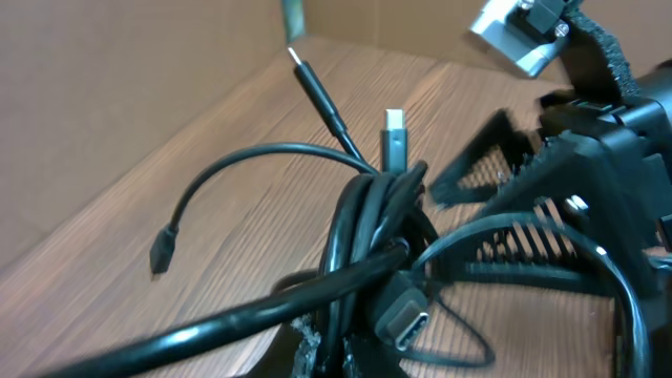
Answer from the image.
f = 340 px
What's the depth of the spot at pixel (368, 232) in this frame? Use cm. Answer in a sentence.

It's about 9.3 cm away.

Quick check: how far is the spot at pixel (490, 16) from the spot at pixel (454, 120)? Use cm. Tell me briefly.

About 52.6 cm.

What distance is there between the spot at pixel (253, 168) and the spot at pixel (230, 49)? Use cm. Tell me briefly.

Around 30.7 cm, point to point.

